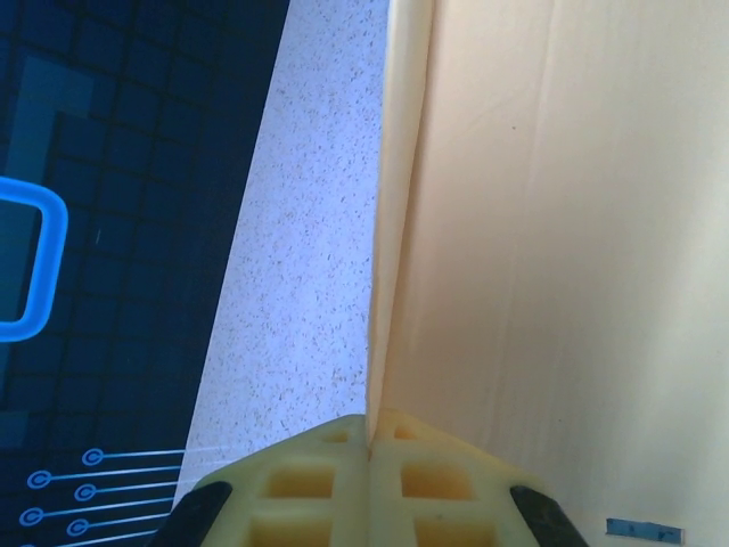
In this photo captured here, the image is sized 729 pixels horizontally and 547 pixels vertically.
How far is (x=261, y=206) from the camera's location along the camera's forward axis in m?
0.406

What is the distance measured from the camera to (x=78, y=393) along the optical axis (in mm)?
401

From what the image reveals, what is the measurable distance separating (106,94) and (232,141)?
110 millimetres

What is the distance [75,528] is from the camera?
426mm

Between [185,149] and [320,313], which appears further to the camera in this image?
[185,149]

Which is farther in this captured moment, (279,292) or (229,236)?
(229,236)

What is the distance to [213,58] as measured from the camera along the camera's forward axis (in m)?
0.403

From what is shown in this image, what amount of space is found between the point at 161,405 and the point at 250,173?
250 millimetres

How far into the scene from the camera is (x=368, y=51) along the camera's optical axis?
30.1cm

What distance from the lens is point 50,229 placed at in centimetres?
36.4

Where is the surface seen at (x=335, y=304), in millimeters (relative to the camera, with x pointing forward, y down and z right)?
(286, 20, -19)

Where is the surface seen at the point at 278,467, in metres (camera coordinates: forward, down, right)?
(0.069, 0.031, -0.013)

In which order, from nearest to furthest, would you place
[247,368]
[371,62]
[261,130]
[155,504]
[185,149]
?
[371,62]
[247,368]
[185,149]
[261,130]
[155,504]

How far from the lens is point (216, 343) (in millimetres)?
442

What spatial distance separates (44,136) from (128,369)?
0.708ft

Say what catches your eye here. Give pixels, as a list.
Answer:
- paper box (548,227)

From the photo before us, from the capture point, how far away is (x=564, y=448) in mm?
133

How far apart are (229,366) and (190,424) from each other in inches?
4.38
